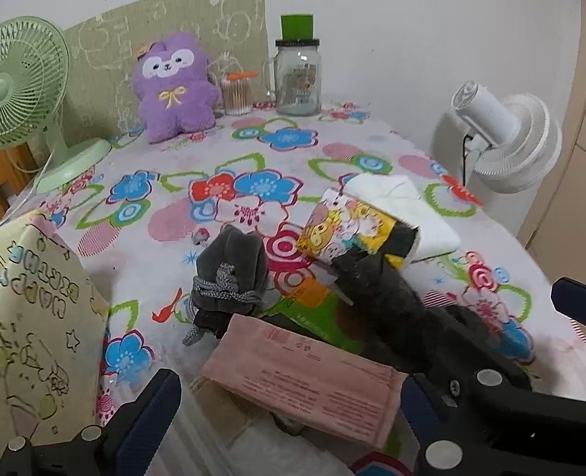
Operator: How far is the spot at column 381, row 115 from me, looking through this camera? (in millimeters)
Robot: Depth: 664 mm.
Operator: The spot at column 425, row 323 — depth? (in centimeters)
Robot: About 9.8 cm.
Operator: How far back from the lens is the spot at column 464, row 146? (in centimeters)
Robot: The spot at column 464, row 146 sits about 58.8 cm away.
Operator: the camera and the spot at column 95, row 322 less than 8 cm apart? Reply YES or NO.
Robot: NO
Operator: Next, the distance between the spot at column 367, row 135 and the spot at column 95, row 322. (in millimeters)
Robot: 409 mm or so.
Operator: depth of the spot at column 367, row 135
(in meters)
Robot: I'd say 0.418 m.
